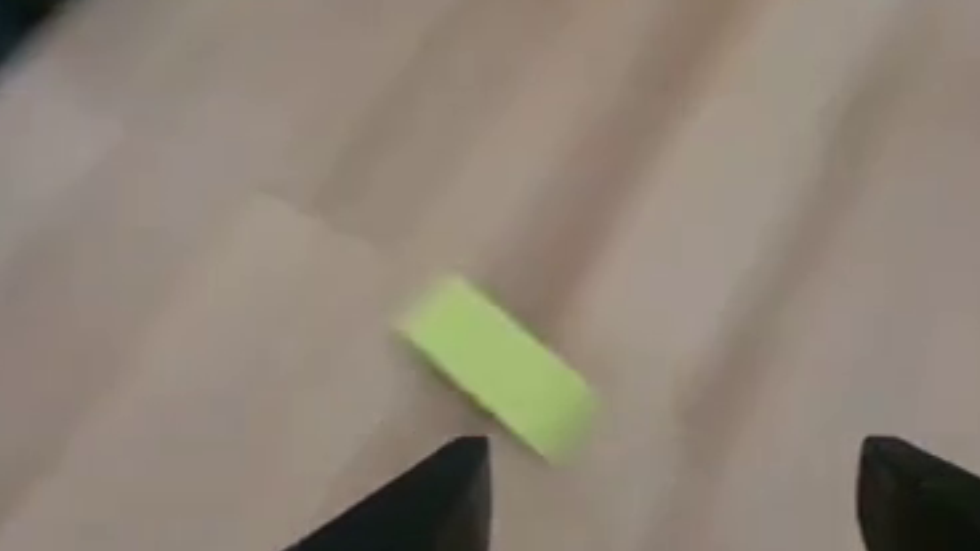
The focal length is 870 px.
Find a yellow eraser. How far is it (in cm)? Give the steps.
Position in the image: (459, 328)
Edge pixels: (423, 299), (580, 435)
Span in pixels = sqrt((580 - 423)^2 + (435 - 299)^2) = 208 px
Real span: about 5.0 cm
Depth = focal length * real span / span in pixels = 870 * 5.0 / 208 = 20.9 cm
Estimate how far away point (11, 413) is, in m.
0.212
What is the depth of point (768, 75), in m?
0.236
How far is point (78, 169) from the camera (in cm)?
23.8
